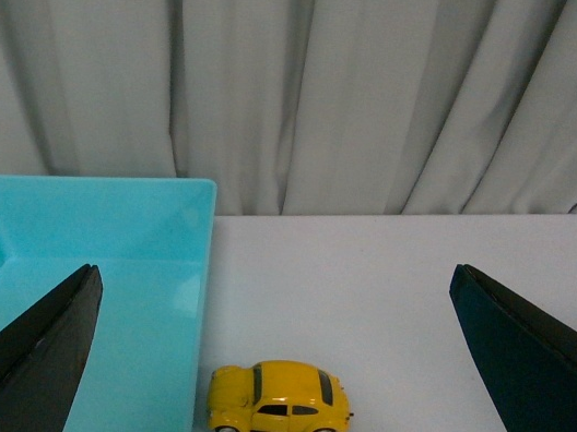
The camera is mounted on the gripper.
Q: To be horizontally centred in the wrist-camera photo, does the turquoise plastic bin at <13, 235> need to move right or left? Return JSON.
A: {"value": "right"}
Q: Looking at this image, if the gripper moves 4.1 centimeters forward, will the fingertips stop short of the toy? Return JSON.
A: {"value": true}
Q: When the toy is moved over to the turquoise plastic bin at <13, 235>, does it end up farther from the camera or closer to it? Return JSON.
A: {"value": "farther"}
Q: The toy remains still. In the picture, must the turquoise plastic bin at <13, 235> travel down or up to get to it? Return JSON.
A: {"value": "down"}
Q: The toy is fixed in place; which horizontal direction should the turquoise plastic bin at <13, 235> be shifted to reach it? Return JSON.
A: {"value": "right"}
